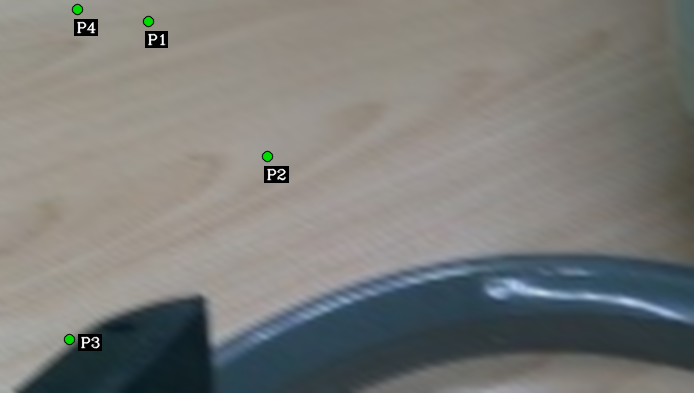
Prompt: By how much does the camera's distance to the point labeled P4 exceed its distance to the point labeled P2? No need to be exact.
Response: Approx. 4 cm

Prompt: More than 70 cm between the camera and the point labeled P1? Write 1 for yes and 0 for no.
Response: 0

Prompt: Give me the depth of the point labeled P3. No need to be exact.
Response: Approx. 20 cm

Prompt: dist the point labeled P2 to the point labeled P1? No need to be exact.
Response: Approx. 7 cm

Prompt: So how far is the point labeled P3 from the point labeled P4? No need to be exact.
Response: Approx. 12 cm

